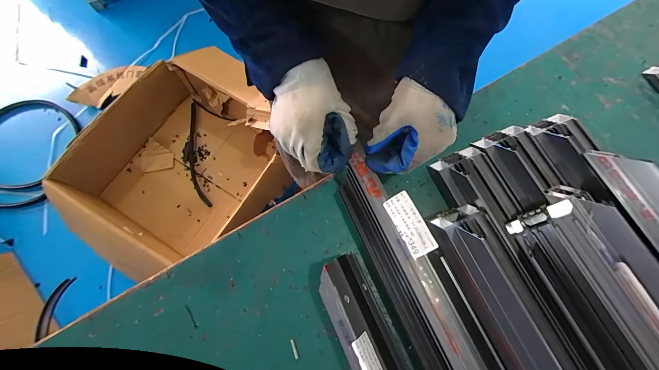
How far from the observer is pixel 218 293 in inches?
14.26

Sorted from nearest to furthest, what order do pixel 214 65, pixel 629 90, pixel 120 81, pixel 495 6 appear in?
pixel 495 6
pixel 629 90
pixel 214 65
pixel 120 81

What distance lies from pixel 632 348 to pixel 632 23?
54.1cm

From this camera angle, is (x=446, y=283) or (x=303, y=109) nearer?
(x=303, y=109)

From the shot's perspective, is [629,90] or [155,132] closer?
[629,90]

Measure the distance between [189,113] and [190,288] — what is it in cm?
117.2

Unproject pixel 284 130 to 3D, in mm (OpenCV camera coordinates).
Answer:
(-46, -55, 291)

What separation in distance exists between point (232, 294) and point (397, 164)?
261 mm

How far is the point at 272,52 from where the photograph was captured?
0.894 feet

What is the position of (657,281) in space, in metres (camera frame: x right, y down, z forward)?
(0.332, 0.098, 0.289)

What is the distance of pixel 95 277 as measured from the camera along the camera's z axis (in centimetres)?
107.3

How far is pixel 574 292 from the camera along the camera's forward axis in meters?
0.32

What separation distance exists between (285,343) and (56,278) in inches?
50.54

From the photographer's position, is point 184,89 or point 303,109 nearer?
point 303,109

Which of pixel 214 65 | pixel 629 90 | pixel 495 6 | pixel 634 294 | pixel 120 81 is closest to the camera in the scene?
pixel 495 6

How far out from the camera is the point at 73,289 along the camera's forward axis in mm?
1012

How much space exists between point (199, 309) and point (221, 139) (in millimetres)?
1046

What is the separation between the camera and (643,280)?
0.29 metres

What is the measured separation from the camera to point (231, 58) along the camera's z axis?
1275 millimetres

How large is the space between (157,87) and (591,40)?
131.8 cm

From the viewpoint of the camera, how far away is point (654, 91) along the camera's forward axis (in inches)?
18.07

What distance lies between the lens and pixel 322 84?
11.23 inches

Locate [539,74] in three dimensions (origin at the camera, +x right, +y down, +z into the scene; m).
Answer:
(0.343, -0.181, 0.467)
